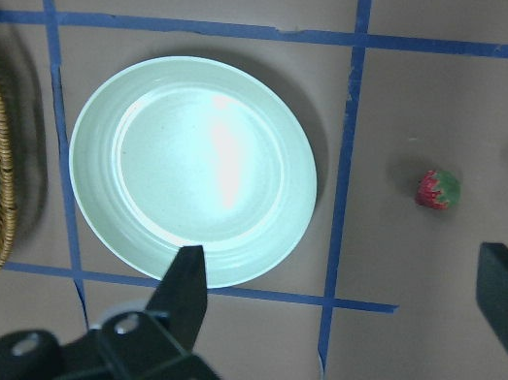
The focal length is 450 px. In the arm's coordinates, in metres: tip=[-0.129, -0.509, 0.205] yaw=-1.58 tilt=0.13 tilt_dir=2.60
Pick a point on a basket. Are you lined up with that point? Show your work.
Basket: pixel (3, 215)
Spot straight below the gripper: (344, 114)
Offset right in the picture ~ -0.285 m
Offset up in the picture ~ -0.082 m
Picture right, in the arm's axes = (cos(yaw), sin(yaw)) = (cos(-1.58), sin(-1.58)) = (-0.009, -1.000)
Picture up, in the arm's axes = (-sin(yaw), cos(yaw)) = (1.000, -0.009)
Move = offset right * picture right + offset up * picture up = -0.285 * (-0.009, -1.000) + (-0.082) * (1.000, -0.009) = (-0.079, 0.286) m
Target = tip + move = (-0.129, -0.509) + (-0.079, 0.286) = (-0.208, -0.223) m
Distance to move = sqrt((-0.079)**2 + 0.286**2) = 0.297 m
Lined up (within 0.02 m)? 0.297 >= 0.02, so no
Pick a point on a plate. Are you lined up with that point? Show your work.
Plate: pixel (188, 154)
Spot straight below the gripper: (344, 114)
Offset right in the picture ~ -0.126 m
Offset up in the picture ~ -0.032 m
Picture right, in the arm's axes = (cos(yaw), sin(yaw)) = (cos(-1.58), sin(-1.58)) = (-0.009, -1.000)
Picture up, in the arm's axes = (-sin(yaw), cos(yaw)) = (1.000, -0.009)
Move = offset right * picture right + offset up * picture up = -0.126 * (-0.009, -1.000) + (-0.032) * (1.000, -0.009) = (-0.031, 0.126) m
Target = tip + move = (-0.129, -0.509) + (-0.031, 0.126) = (-0.160, -0.383) m
Distance to move = sqrt((-0.031)**2 + 0.126**2) = 0.130 m
Lined up (within 0.02 m)? 0.130 >= 0.02, so no
